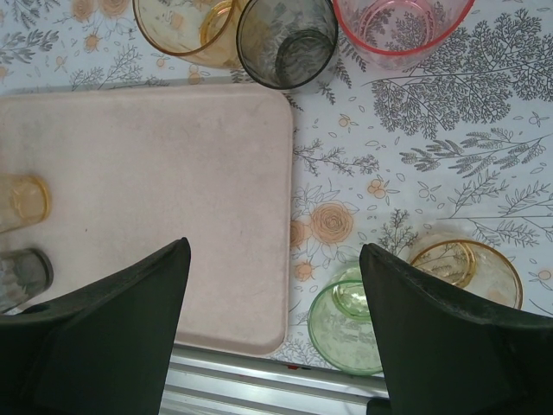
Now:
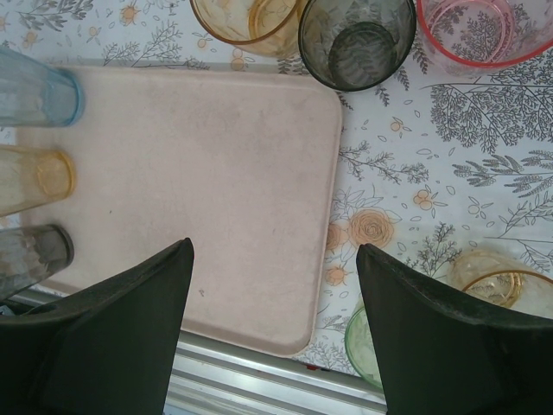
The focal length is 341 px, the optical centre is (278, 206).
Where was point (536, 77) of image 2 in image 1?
[462, 66]
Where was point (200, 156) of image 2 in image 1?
[167, 168]
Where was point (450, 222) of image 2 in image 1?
[404, 208]
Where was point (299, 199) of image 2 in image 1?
[262, 199]
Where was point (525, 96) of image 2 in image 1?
[456, 83]
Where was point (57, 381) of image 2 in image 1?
on the gripper
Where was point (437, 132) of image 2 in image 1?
[382, 124]
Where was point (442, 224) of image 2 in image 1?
[397, 210]
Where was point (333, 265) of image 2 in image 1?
[301, 261]
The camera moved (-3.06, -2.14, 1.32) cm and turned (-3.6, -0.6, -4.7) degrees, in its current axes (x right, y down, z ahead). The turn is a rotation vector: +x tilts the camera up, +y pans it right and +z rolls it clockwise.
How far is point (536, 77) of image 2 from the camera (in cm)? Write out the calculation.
Same point in image 1: (462, 66)
Lens distortion: small
Corrected for the turn = (462, 66) rotated by (3.6, 0.6, 4.7) degrees = (484, 56)
Parallax in x = 484 − 536 = -52 px
Pixels from centre = 484 − 278 = 206 px
Depth = (focal length × move right − pixels from centre × move ahead) ÷ parallax = (341 × (-3.06) − 206 × 1.32) ÷ (-52) = (-1043.46 − 271.92) ÷ (-52) = -1315.38 ÷ (-52) = 25.3 cm
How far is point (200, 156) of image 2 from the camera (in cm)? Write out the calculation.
Same point in image 1: (167, 168)
Lens distortion: small
Corrected for the turn = (167, 168) rotated by (3.6, 0.6, 4.7) degrees = (174, 137)
Parallax in x = 174 − 200 = -26 px
Pixels from centre = 174 − 278 = -104 px
Depth = (focal length × move right − pixels from centre × move ahead) ÷ parallax = (341 × (-3.06) − (-104) × 1.32) ÷ (-26) = (-1043.46 − (-137.28)) ÷ (-26) = -906.18 ÷ (-26) = 34.9 cm
